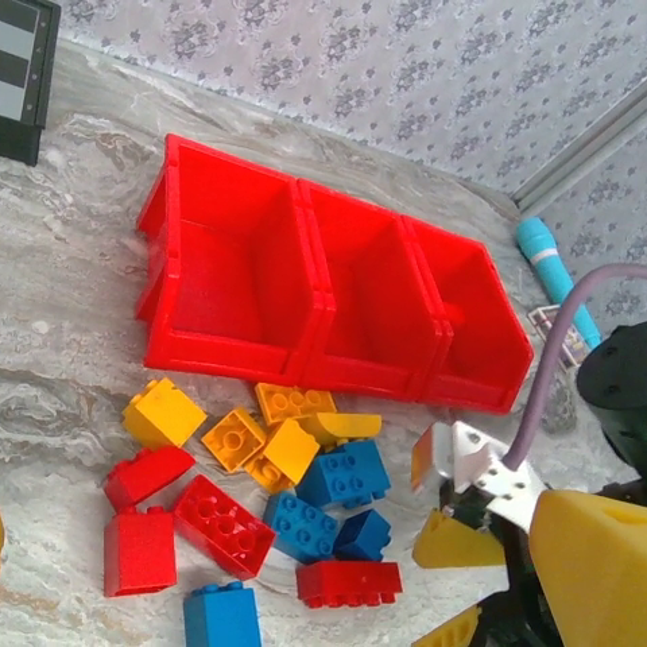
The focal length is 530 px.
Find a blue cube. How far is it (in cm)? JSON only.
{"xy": [364, 533], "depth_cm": 36.1}
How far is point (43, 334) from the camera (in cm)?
36.0
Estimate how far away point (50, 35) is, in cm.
46.8
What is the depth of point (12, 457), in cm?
30.9
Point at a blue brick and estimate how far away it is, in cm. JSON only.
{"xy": [220, 613], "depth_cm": 28.8}
